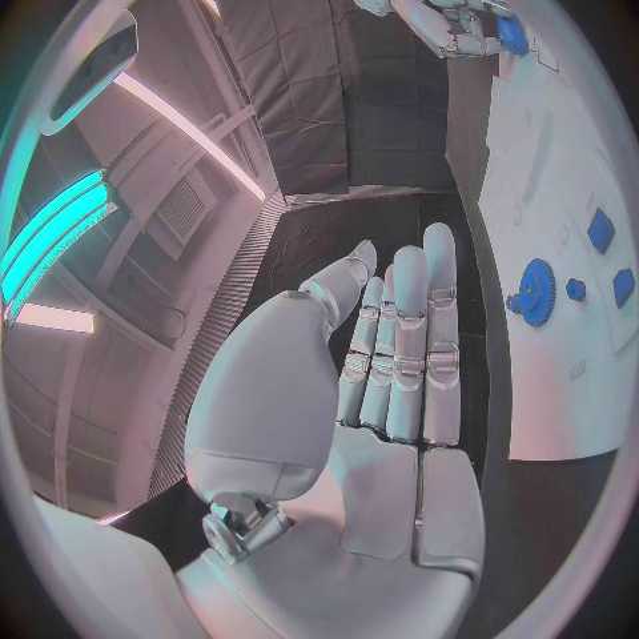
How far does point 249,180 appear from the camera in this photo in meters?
1.385

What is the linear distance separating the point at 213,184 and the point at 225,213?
0.983ft

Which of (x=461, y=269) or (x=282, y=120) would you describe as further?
(x=282, y=120)

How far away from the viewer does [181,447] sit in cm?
77.3

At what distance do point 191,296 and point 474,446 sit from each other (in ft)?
6.382

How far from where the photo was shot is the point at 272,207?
1.543 metres

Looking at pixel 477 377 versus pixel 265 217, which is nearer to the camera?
pixel 477 377

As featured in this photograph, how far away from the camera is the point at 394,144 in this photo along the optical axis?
85.6 centimetres

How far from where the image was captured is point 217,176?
1558 millimetres

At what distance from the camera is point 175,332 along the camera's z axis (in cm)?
122.4

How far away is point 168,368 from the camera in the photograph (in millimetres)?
1104

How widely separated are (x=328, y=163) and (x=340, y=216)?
0.325 meters

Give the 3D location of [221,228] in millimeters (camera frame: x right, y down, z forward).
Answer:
(-1040, -763, 1600)

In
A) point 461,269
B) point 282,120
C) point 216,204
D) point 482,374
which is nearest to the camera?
point 482,374

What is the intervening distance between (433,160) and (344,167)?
0.588 m

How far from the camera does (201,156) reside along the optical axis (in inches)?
44.40

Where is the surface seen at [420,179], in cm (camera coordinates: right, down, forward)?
(63.7, -74.9, 95.6)

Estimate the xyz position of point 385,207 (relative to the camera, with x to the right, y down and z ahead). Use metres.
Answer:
(0.396, -0.581, 1.029)

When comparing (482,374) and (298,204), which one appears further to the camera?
(298,204)

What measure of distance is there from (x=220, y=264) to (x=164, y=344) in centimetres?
75.1

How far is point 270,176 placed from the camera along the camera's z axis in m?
1.985

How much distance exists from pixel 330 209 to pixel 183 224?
4.457ft

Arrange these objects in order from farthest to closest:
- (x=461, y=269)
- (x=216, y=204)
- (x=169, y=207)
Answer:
(x=216, y=204)
(x=169, y=207)
(x=461, y=269)
